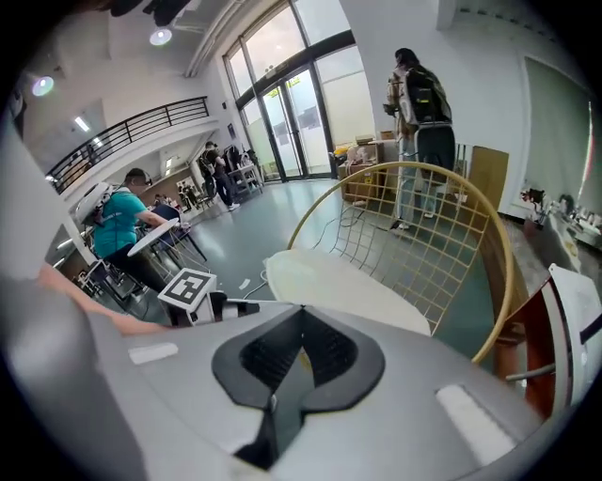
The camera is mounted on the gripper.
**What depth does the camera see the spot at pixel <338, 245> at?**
1.22 m

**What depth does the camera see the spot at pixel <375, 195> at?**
1.69 m

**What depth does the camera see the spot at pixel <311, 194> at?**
2.42 m

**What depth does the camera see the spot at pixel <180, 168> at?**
4.87 m

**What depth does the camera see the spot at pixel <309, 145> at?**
2.78 m

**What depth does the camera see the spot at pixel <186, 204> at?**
5.01 m

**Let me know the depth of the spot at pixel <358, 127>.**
2.04 m

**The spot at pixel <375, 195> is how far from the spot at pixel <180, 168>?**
7.82 m

